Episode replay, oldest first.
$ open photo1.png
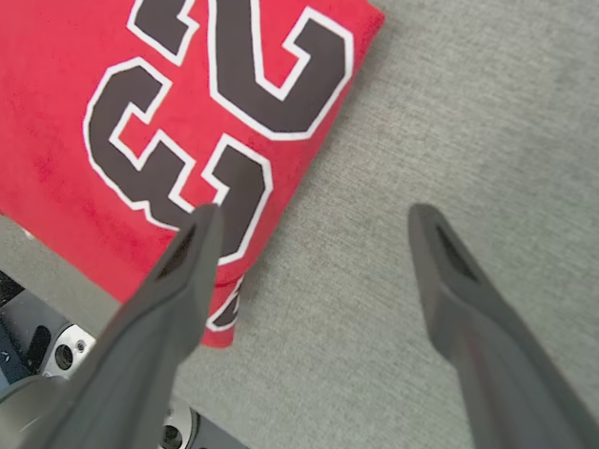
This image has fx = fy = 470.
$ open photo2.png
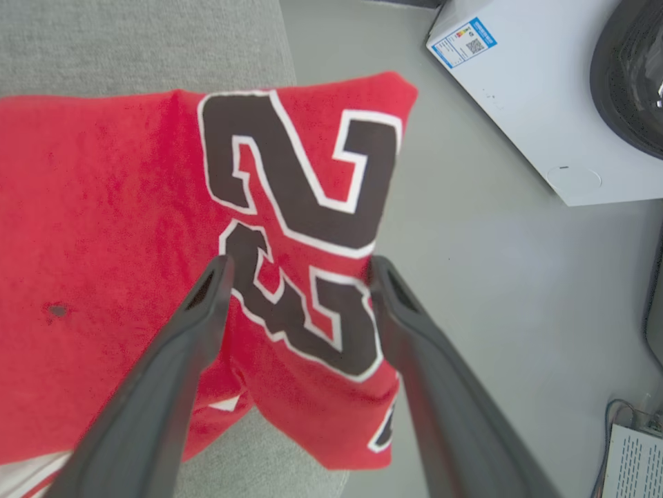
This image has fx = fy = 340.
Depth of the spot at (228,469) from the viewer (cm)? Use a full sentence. The camera sees the spot at (228,469) at a depth of 17.7cm.
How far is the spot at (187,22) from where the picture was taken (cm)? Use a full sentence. The depth of the spot at (187,22) is 16.0cm.
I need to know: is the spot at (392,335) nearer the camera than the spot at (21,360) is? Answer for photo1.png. yes
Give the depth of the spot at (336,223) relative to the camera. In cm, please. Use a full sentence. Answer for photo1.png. In camera coordinates, the spot at (336,223) has a depth of 18.0cm.
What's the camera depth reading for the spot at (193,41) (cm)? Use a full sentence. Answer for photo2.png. The depth of the spot at (193,41) is 16.1cm.
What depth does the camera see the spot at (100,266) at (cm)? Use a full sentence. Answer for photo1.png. The z-distance from the camera to the spot at (100,266) is 19.0cm.
